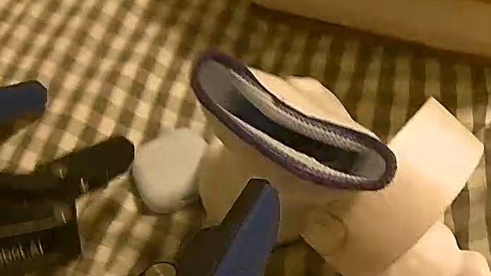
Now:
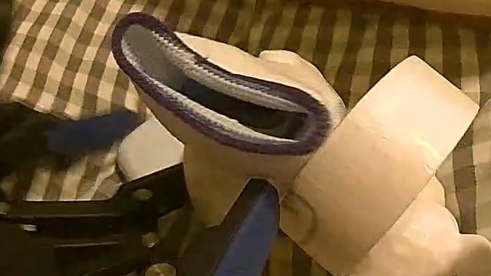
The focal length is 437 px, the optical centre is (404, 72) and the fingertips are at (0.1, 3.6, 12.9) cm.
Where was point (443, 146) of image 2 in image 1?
[458, 179]
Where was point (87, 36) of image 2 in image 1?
[104, 49]
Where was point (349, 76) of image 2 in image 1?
[355, 102]
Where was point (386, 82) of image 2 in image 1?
[414, 124]
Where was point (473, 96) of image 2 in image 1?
[468, 126]
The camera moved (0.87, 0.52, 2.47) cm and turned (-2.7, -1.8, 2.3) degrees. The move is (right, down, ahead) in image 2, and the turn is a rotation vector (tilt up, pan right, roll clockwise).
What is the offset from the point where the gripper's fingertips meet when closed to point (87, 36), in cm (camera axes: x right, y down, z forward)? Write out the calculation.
Match in image 1: (104, 49)
Lens distortion: too large to triangulate
Depth ≈ 21.9 cm
Right of the camera ≈ -19.8 cm
Down from the camera ≈ -2.3 cm
From the fingertips = (right, down, depth) − fingertips = (-19.8, -2.3, 21.9) − (0.1, 3.6, 12.9) = (-19.9, -5.9, 9.0) cm
Is that point where the fingertips would close? no
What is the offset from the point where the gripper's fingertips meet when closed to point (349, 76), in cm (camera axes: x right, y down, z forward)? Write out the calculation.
Match in image 1: (355, 102)
Lens distortion: small
Corrected for the turn = (355, 102) rotated by (2.7, 1.8, -2.3) degrees = (370, 83)
Parallax in x = 370 − 349 = 21 px
Pixels from centre = 370 − 404 = -34 px
Depth = (focal length × move right − pixels from centre × move ahead) ÷ parallax = (437 × 0.87 − (-34) × 2.47) ÷ 21 = (380.19 − (-83.98)) ÷ 21 = 464.17 ÷ 21 = 22.1 cm
Right of the camera = (x − centre x) × depth ÷ focal length = (349 − 404) × 22.1 ÷ 437 = -2.8 cm
Down from the camera = (y − centre y) × depth ÷ focal length = (76 − 72) × 22.1 ÷ 437 = 0.2 cm
From the fingertips = (right, down, depth) − fingertips = (-2.8, 0.2, 22.1) − (0.1, 3.6, 12.9) = (-2.9, -3.4, 9.2) cm
Is that point where the fingertips would close? no
